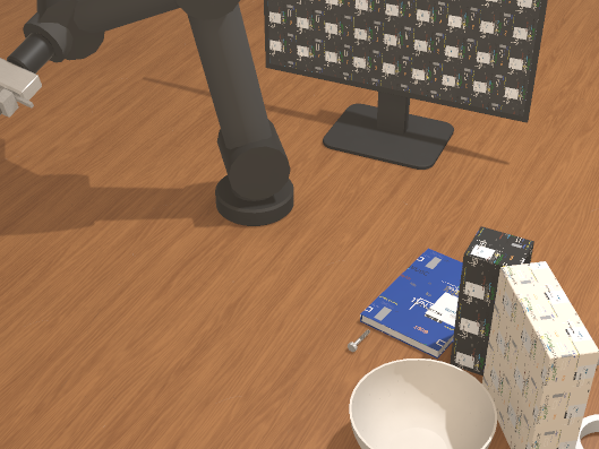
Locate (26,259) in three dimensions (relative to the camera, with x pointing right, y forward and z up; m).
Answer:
(-0.443, 1.595, -0.057)

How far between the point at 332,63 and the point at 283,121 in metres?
0.164

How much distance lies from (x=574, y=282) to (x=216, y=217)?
0.601 m

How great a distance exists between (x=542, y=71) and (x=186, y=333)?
1056 mm

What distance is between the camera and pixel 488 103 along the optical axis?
1751mm

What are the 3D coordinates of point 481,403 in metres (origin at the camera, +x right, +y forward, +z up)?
(0.235, 1.258, -0.231)

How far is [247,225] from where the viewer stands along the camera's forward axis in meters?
1.659

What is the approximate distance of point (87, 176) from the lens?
178.5cm

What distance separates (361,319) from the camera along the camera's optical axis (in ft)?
4.818

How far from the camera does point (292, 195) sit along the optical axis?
5.520 ft

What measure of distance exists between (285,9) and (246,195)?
1.313ft

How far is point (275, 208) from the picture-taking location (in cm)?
165.0

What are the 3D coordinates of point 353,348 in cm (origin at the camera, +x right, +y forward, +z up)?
(7.9, 141.2, -18.0)

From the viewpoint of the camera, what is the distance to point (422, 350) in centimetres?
141.9

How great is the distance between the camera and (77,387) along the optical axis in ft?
4.481

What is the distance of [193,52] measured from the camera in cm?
217.2
